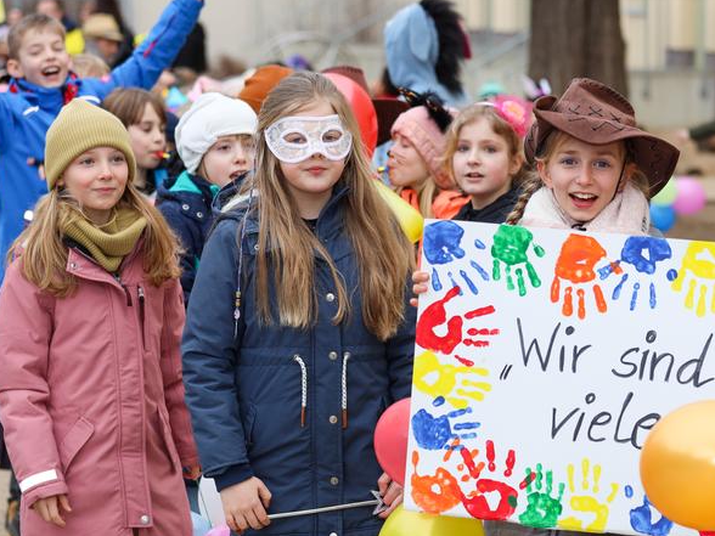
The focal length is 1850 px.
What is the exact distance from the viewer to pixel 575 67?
17054mm

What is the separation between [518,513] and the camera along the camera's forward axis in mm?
4261

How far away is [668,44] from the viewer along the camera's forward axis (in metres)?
29.8

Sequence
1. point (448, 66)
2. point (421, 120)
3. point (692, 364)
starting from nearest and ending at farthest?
point (692, 364) → point (421, 120) → point (448, 66)

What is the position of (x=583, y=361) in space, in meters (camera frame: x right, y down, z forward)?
(0.53, 0.22, 4.30)

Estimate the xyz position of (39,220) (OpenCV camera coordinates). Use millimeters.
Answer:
(-883, -132, 5188)

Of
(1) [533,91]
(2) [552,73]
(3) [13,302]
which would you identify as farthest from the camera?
(2) [552,73]

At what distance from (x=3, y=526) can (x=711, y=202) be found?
1445 centimetres

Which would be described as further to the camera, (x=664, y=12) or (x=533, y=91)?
(x=664, y=12)

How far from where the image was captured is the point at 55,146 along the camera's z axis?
5312 millimetres

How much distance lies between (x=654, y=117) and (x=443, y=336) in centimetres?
2393

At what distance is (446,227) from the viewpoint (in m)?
4.35

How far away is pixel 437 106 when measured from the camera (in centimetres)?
713

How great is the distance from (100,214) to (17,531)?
7.75 feet

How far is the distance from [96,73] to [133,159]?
11.3ft

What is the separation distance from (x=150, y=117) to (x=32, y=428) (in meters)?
2.41

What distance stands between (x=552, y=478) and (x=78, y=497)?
1.44 meters

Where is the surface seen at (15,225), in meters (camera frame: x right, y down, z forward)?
(-1.39, -0.17, 7.59)

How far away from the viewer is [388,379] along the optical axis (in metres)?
4.74

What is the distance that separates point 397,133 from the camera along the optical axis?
279 inches

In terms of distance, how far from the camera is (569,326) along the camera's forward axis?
4311 mm

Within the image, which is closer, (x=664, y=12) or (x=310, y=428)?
(x=310, y=428)

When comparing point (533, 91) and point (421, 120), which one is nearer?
point (421, 120)
